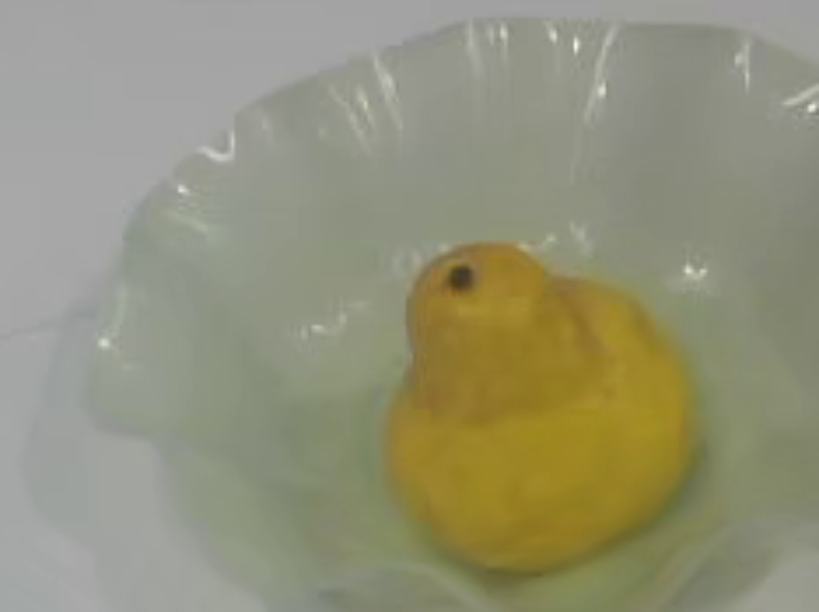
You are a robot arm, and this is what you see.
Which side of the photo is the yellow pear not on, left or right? left
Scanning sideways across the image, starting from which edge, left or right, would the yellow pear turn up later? left
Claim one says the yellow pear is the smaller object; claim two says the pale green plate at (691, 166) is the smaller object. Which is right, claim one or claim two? claim one
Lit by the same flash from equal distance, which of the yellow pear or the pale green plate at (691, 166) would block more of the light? the pale green plate
